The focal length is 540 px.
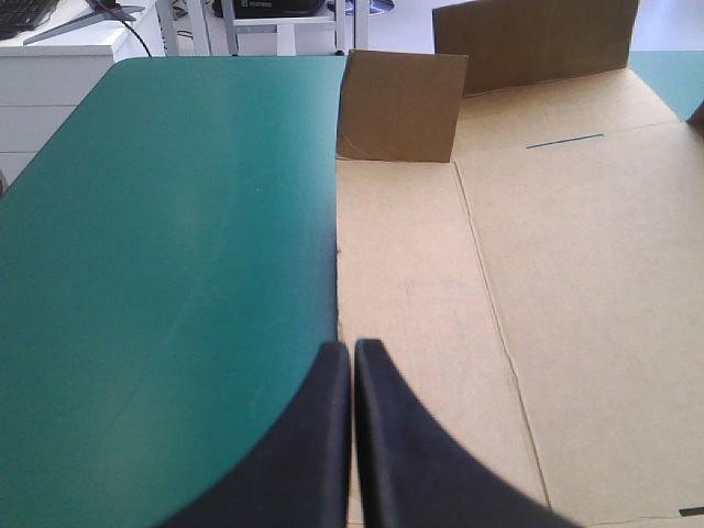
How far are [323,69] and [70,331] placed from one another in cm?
45.1

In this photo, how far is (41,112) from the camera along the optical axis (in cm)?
150.0

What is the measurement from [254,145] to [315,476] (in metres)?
0.504

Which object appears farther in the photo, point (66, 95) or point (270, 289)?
point (66, 95)

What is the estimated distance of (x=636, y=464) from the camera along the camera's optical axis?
0.963 ft

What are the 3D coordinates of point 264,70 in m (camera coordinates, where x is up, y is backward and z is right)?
(0.209, -0.689, -0.105)

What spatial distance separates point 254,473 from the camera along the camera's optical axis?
2.76 inches

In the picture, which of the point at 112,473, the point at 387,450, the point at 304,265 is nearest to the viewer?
the point at 387,450

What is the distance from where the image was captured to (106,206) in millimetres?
472

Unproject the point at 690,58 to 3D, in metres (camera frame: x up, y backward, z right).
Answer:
(0.224, -0.693, 0.431)

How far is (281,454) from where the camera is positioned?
0.075 meters

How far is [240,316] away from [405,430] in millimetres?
306

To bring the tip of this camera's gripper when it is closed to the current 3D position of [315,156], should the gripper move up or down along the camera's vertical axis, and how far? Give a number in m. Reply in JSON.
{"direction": "up", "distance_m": 0.110}

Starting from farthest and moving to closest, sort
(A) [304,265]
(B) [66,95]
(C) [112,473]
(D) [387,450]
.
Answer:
(B) [66,95] → (A) [304,265] → (C) [112,473] → (D) [387,450]

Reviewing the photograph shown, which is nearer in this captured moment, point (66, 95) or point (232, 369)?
point (232, 369)

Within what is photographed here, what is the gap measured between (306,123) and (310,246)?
202 mm

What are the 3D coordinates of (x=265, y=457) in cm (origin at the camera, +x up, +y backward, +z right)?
(-3.0, -7.4, -1.1)

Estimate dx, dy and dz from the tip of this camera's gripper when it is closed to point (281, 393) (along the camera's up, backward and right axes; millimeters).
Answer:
(-63, -207, -42)

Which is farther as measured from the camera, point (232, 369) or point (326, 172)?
point (326, 172)

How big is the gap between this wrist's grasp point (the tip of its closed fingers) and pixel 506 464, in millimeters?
213

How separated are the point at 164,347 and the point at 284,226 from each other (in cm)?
14.1

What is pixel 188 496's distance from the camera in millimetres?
281

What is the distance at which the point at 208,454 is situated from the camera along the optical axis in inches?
11.74

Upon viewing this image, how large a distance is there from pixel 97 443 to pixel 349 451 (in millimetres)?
263

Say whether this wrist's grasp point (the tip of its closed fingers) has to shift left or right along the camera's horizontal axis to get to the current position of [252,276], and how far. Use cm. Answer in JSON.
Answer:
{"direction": "left", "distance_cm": 7.2}

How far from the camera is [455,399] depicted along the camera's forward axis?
32.5cm

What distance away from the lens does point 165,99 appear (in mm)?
631
